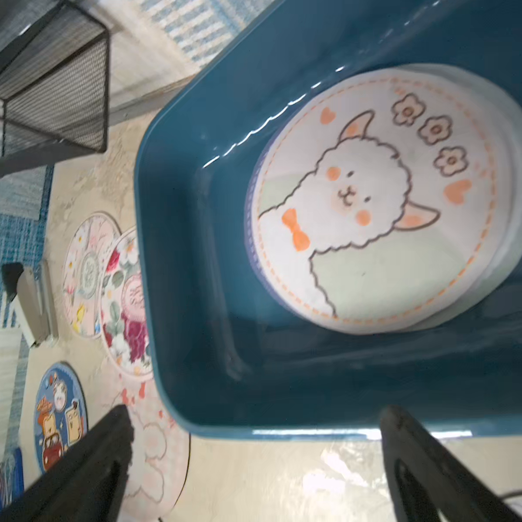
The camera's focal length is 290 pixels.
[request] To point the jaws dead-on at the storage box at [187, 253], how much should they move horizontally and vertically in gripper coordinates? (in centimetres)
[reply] 7.0 cm left, then 3.7 cm down
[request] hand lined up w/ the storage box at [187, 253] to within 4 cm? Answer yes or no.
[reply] no
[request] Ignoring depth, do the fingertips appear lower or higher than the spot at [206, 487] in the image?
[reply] higher
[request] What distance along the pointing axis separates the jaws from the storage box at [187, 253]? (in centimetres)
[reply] approx. 19.8 cm
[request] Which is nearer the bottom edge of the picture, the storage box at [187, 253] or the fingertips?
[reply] the fingertips
